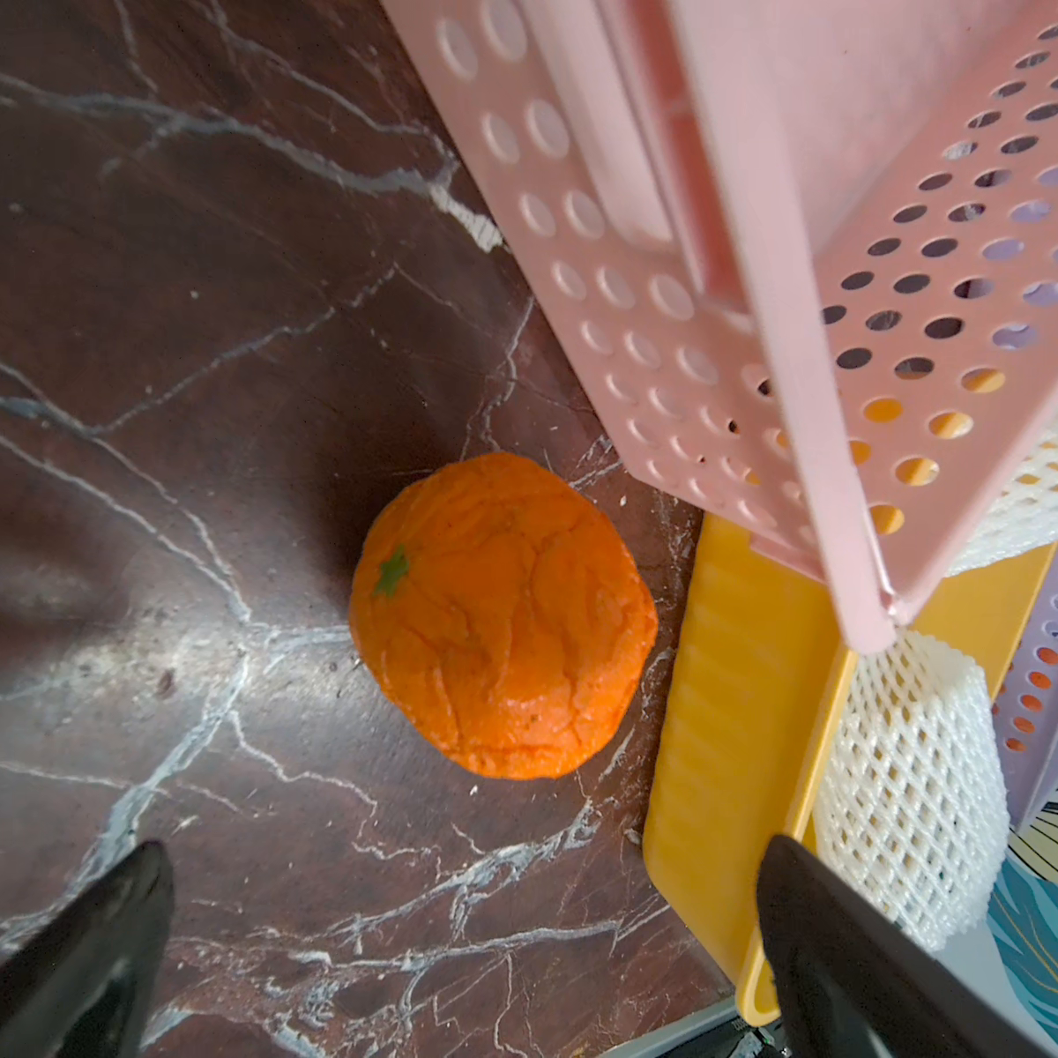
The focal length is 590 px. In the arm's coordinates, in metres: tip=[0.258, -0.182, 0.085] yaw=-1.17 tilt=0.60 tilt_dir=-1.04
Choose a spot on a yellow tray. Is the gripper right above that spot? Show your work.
Yellow tray: pixel (762, 674)
Spot straight below the gripper: (307, 647)
Gap right in the picture ≈ 0.132 m
Gap up in the picture ≈ -0.033 m
Picture right, in the arm's axes = (cos(yaw), sin(yaw)) = (cos(-1.17), sin(-1.17)) = (0.390, -0.921)
Picture up, in the arm's axes = (-sin(yaw), cos(yaw)) = (0.921, 0.390)
Move = gap right * picture right + gap up * picture up = 0.132 * (0.390, -0.921) + (-0.033) * (0.921, 0.390) = (0.021, -0.134) m
Target = tip + move = (0.258, -0.182) + (0.021, -0.134) = (0.279, -0.316) m
Distance to move = sqrt(0.021^2 + (-0.134)^2) = 0.136 m
Lined up (within 0.02 m)? 0.136 >= 0.02, so no
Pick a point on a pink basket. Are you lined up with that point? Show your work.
Pink basket: pixel (838, 214)
Spot straight below the gripper: (307, 647)
Gap right in the picture ≈ 0.193 m
Gap up in the picture ≈ 0.096 m
Picture right, in the arm's axes = (cos(yaw), sin(yaw)) = (cos(-1.17), sin(-1.17)) = (0.390, -0.921)
Picture up, in the arm's axes = (-sin(yaw), cos(yaw)) = (0.921, 0.390)
Move = gap right * picture right + gap up * picture up = 0.193 * (0.390, -0.921) + 0.096 * (0.921, 0.390) = (0.164, -0.140) m
Target = tip + move = (0.258, -0.182) + (0.164, -0.140) = (0.422, -0.322) m
Distance to move = sqrt(0.164^2 + (-0.140)^2) = 0.216 m
Lined up (within 0.02 m)? 0.216 >= 0.02, so no
